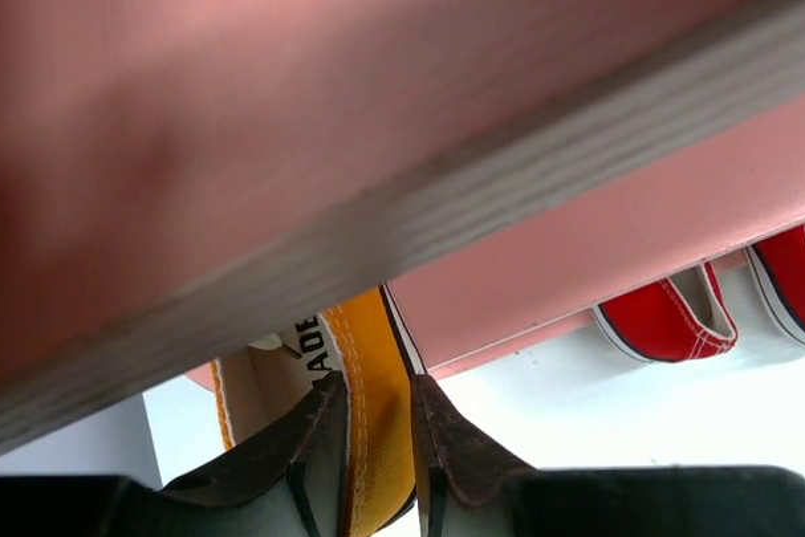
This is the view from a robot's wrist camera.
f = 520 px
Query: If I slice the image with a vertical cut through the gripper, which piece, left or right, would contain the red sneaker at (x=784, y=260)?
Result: right
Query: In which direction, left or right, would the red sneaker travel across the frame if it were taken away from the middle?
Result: right
